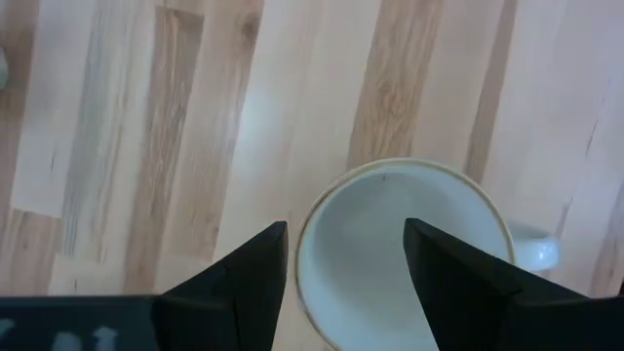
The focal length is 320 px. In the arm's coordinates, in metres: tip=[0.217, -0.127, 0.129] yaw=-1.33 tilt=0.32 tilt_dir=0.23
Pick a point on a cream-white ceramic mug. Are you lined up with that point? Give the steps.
Cream-white ceramic mug: pixel (358, 296)
Spot straight below the gripper: (328, 197)
Error right in the picture ≈ 0.024 m
Error up in the picture ≈ -0.081 m
Picture right, in the arm's axes = (cos(yaw), sin(yaw)) = (cos(-1.33), sin(-1.33)) = (0.238, -0.971)
Picture up, in the arm's axes = (-sin(yaw), cos(yaw)) = (0.971, 0.238)
Move = error right * picture right + error up * picture up = 0.024 * (0.238, -0.971) + (-0.081) * (0.971, 0.238) = (-0.073, -0.043) m
Goal = tip + move = (0.217, -0.127) + (-0.073, -0.043) = (0.144, -0.170) m
Distance to move = sqrt((-0.073)^2 + (-0.043)^2) = 0.085 m
Lined up (within 0.02 m)? 0.085 >= 0.02, so no
